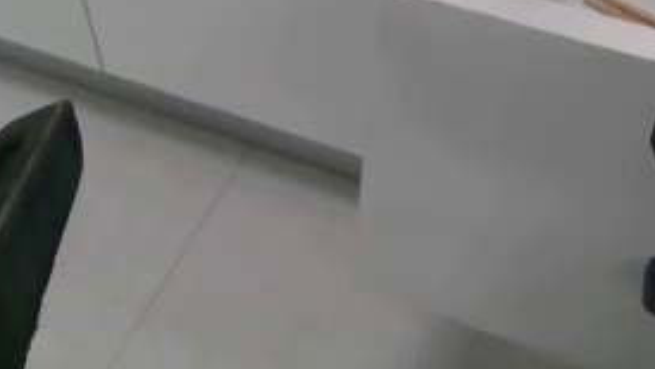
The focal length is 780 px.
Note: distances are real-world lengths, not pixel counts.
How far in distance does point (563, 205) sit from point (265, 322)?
0.467 metres

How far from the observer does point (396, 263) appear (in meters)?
0.392

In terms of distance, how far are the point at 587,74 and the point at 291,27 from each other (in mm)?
418

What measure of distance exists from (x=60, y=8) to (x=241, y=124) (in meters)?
0.219

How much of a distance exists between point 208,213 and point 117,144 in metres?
0.137

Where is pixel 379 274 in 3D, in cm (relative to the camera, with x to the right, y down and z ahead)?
(2.5, 4.5, 40.7)

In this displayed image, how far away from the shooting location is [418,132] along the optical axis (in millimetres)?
320

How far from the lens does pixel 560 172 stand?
305 millimetres

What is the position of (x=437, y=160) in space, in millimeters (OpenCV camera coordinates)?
(44, -10, 328)

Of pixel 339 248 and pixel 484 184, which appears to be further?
pixel 339 248

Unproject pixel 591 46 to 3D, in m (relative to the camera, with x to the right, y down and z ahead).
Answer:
(0.085, -0.045, 0.259)

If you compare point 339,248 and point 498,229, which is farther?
point 339,248

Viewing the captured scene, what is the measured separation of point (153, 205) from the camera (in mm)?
818

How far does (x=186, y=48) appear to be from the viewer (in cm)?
72.7

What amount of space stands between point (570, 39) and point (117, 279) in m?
0.599

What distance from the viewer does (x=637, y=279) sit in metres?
0.333

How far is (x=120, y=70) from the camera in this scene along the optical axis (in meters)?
0.788

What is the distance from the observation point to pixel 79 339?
731 millimetres

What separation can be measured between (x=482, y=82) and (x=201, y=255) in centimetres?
54.0

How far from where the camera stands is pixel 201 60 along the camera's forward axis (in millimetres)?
730
